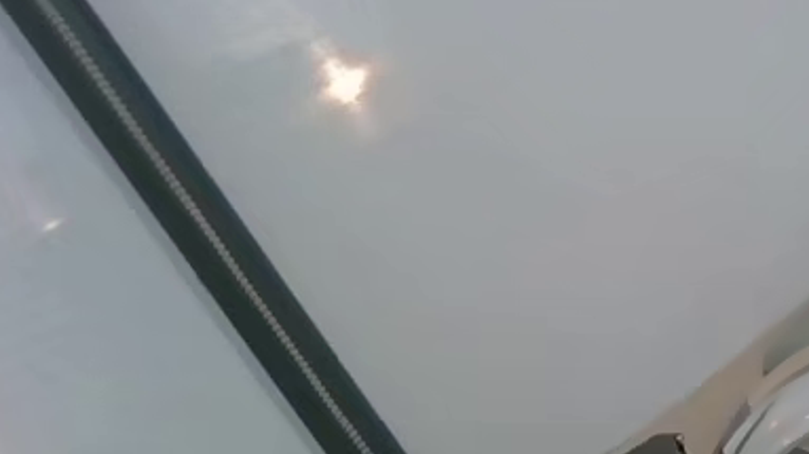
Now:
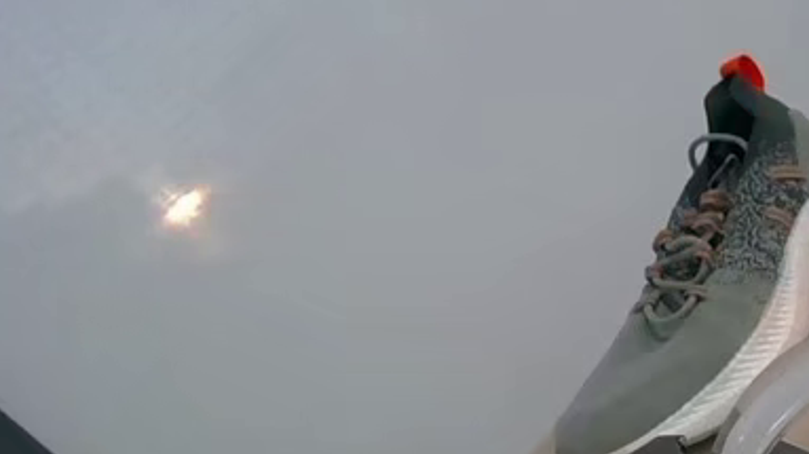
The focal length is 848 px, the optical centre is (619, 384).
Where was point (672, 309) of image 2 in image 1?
out of view
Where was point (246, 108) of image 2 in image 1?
[502, 4]
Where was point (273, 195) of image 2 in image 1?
[510, 90]
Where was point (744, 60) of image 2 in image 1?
out of view
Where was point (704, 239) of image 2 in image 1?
out of view
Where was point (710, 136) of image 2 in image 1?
out of view
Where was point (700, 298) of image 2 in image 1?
out of view
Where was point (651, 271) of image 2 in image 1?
out of view
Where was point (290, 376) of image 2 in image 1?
[492, 260]
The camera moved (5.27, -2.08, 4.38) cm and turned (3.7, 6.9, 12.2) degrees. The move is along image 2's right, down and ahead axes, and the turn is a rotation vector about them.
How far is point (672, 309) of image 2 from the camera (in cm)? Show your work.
In image 1: out of view, so can't triangulate
Estimated depth ≈ 44.8 cm
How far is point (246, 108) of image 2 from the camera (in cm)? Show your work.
In image 1: (502, 4)
Lens distortion: small
With the camera's turn undone = (502, 4) rotated by (-3.7, -6.9, -12.2) degrees = (328, 101)
Shift in x = 328 − 246 = 82 px
Pixels from centre = 328 − 619 = -291 px
Depth = (focal length × move right − pixels from centre × move ahead) / shift = (848 × 5.27 − (-291) × 4.38) / 82 = (4468.96 − (-1274.58)) / 82 = 5743.54 / 82 = 70.0 cm
